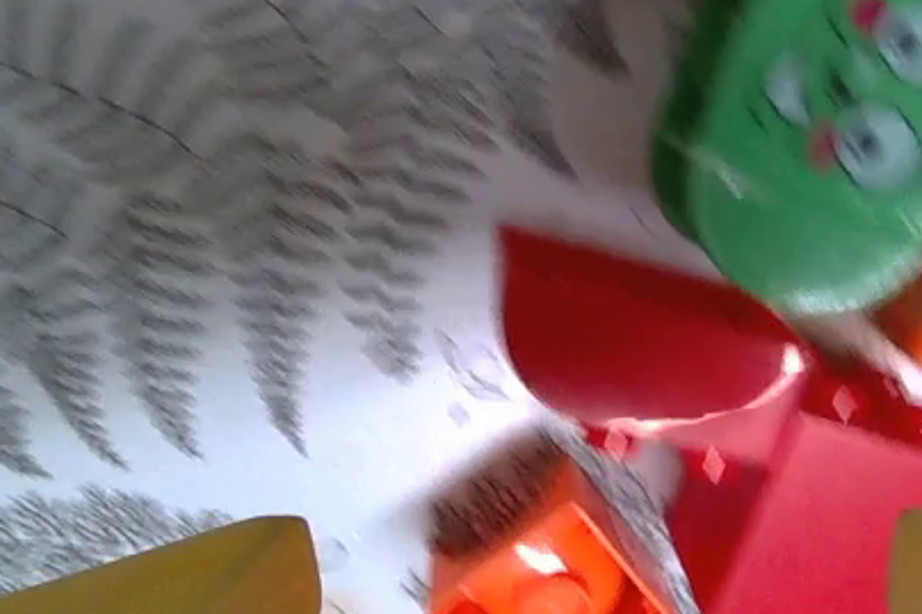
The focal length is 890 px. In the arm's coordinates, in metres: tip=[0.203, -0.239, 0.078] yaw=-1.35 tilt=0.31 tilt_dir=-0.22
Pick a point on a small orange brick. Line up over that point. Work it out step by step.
Small orange brick: at (546, 592)
Where the gripper would land: (568, 424)
Gap right in the picture: about -0.002 m
Gap up in the picture: about -0.038 m
Picture right, in the arm's axes = (cos(yaw), sin(yaw)) = (cos(-1.35), sin(-1.35)) = (0.219, -0.976)
Picture up, in the arm's axes = (-sin(yaw), cos(yaw)) = (0.976, 0.219)
Move = gap right * picture right + gap up * picture up = -0.002 * (0.219, -0.976) + (-0.038) * (0.976, 0.219) = (-0.038, -0.006) m
Target = tip + move = (0.203, -0.239) + (-0.038, -0.006) = (0.165, -0.245) m
Length of the move = sqrt((-0.038)^2 + (-0.006)^2) = 0.038 m
Lined up before the move (within 0.02 m)? 0.038 >= 0.02, so no
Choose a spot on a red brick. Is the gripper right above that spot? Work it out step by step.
Red brick: at (820, 523)
Where the gripper would land: (568, 424)
Gap right in the picture: about 0.039 m
Gap up in the picture: about -0.018 m
Picture right, in the arm's axes = (cos(yaw), sin(yaw)) = (cos(-1.35), sin(-1.35)) = (0.219, -0.976)
Picture up, in the arm's axes = (-sin(yaw), cos(yaw)) = (0.976, 0.219)
Move = gap right * picture right + gap up * picture up = 0.039 * (0.219, -0.976) + (-0.018) * (0.976, 0.219) = (-0.009, -0.042) m
Target = tip + move = (0.203, -0.239) + (-0.009, -0.042) = (0.194, -0.281) m
Length of the move = sqrt((-0.009)^2 + (-0.042)^2) = 0.043 m
Lined up (within 0.02 m)? 0.043 >= 0.02, so no
